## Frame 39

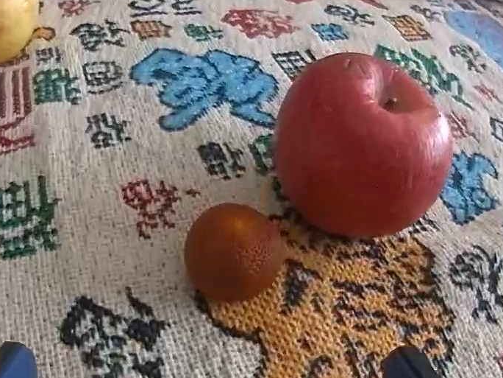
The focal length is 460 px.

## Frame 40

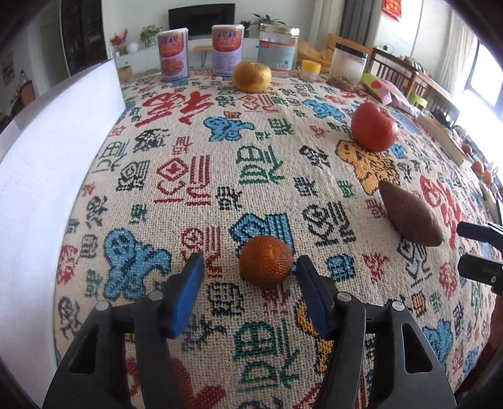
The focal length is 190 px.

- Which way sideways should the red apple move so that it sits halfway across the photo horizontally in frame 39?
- left
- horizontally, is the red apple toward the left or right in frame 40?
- right
